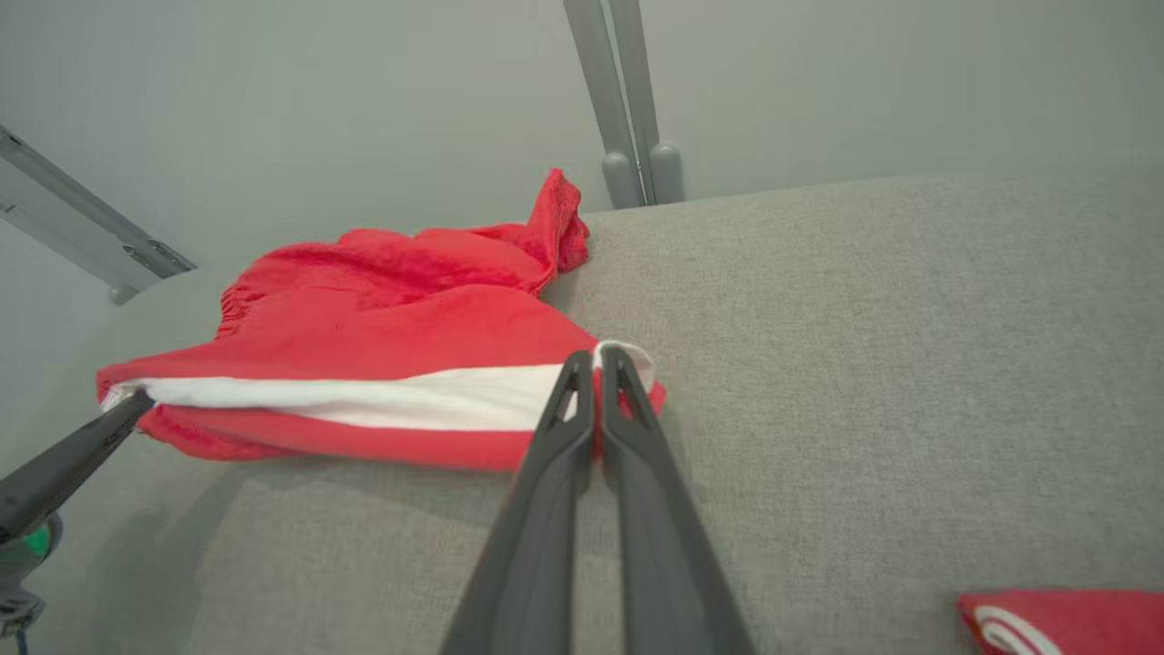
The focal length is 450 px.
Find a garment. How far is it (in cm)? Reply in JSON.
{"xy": [389, 348], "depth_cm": 22.4}
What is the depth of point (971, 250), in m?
0.257
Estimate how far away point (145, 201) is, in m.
0.812
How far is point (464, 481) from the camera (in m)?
0.247
